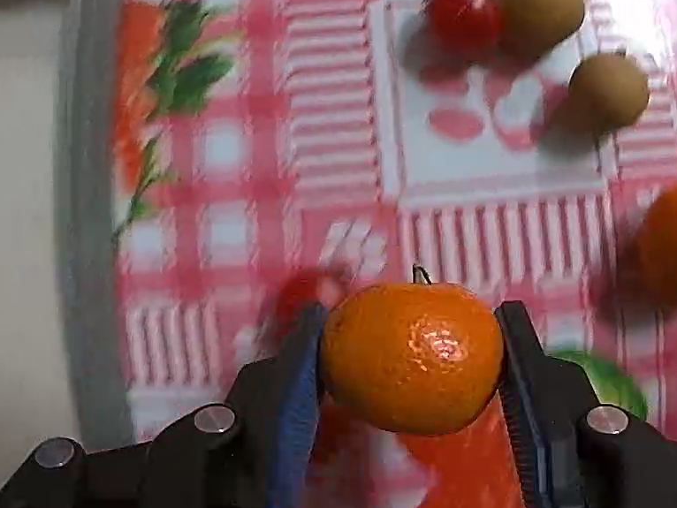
**Question:** Does hugging the left side of the frame give more or less clearance from the cherry tomato seen at (461, 11) than hugging the right side?
**Answer:** More

**Question:** Considering only the tangerine seen at (411, 358) and the cherry tomato seen at (461, 11), is the cherry tomato seen at (461, 11) in the background or the foreground?
**Answer:** The background

**Question:** With focus locked on the cherry tomato seen at (461, 11), does the tangerine seen at (411, 358) sit in front of the focus or behind the focus?
**Answer:** In front of the focus

